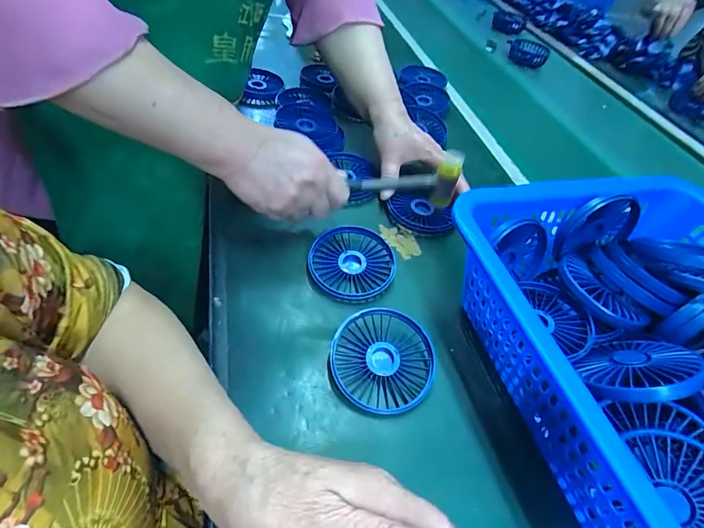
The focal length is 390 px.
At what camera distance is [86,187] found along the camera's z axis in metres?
0.46

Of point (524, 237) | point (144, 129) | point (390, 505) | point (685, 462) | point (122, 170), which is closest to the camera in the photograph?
point (390, 505)

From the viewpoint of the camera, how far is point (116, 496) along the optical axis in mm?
198

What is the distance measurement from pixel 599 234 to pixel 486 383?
19.9 centimetres

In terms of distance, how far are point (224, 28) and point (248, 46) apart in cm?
6.5

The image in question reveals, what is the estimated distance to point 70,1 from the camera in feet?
0.87

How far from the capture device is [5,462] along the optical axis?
0.512 feet

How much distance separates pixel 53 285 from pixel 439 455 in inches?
11.35

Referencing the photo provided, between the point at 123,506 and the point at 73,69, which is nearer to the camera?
the point at 123,506

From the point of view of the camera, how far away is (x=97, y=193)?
1.541ft

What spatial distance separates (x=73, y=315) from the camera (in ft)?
0.81

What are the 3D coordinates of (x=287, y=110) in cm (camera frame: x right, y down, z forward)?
(-9.9, -23.5, 60.6)

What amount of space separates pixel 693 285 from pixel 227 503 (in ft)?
1.27

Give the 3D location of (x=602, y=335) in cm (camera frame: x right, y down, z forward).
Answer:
(22.2, 6.3, 35.0)

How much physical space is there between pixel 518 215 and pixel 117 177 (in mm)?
438

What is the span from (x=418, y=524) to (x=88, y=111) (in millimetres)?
346

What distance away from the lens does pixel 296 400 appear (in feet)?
1.06

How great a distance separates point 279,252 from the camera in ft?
1.39

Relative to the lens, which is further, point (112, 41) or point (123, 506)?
point (112, 41)

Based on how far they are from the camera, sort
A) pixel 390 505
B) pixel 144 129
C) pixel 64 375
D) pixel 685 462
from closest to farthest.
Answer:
pixel 390 505, pixel 64 375, pixel 685 462, pixel 144 129

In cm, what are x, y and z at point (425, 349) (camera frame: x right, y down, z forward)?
(6.5, 7.6, 35.1)

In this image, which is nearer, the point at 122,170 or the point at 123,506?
the point at 123,506

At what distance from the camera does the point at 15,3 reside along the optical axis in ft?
0.84
